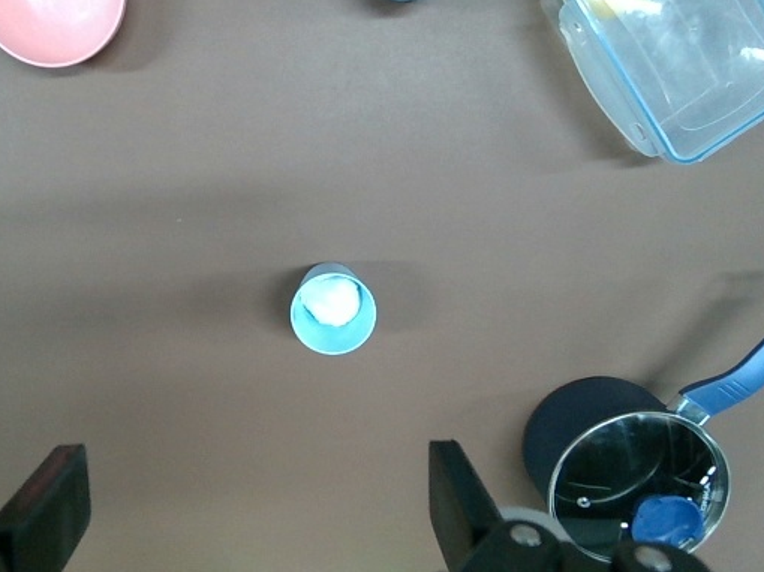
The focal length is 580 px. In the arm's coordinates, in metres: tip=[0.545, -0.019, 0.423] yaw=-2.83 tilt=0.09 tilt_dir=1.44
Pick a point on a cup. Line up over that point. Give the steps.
Cup: at (330, 280)
Where the gripper would land: (300, 214)
Offset right in the picture ≈ 0.030 m
Offset up in the picture ≈ -0.061 m
Picture right, in the arm's axes = (cos(yaw), sin(yaw)) = (cos(-2.83), sin(-2.83)) = (-0.952, -0.307)
Picture up, in the arm's axes = (-sin(yaw), cos(yaw)) = (0.307, -0.952)
Move = offset right * picture right + offset up * picture up = 0.030 * (-0.952, -0.307) + (-0.061) * (0.307, -0.952) = (-0.047, 0.049) m
New position = tip + move = (0.545, -0.019) + (-0.047, 0.049) = (0.498, 0.030) m
Distance to move = sqrt((-0.047)^2 + 0.049^2) = 0.068 m
Already lined up (within 0.02 m)? 0.068 >= 0.02, so no
